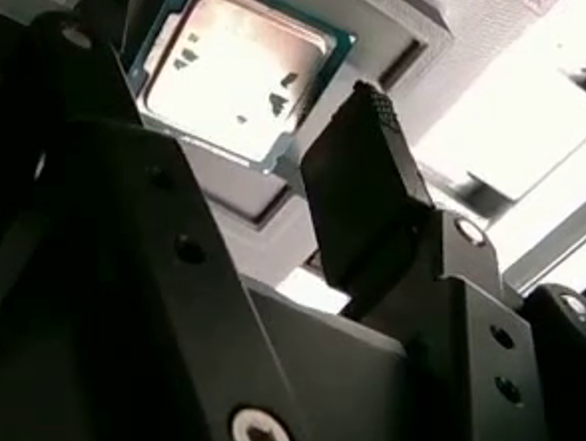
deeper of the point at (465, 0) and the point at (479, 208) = The point at (479, 208).
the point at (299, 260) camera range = 8.1 inches.
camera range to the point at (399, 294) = 4.5 inches.
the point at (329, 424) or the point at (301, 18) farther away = The point at (301, 18).
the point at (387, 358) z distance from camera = 3.7 inches.
